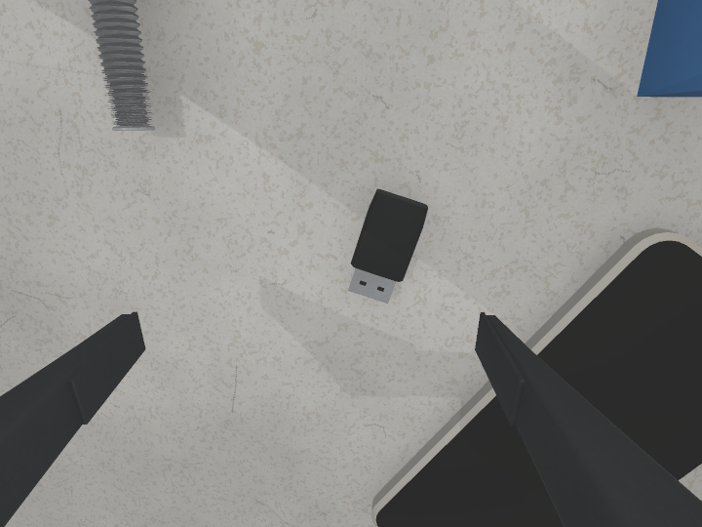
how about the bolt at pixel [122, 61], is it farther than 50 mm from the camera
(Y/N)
Y

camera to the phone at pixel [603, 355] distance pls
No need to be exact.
133 mm

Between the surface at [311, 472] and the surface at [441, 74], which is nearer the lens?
the surface at [441, 74]

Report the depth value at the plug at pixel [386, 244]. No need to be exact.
129 mm

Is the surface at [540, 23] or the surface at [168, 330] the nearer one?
the surface at [540, 23]

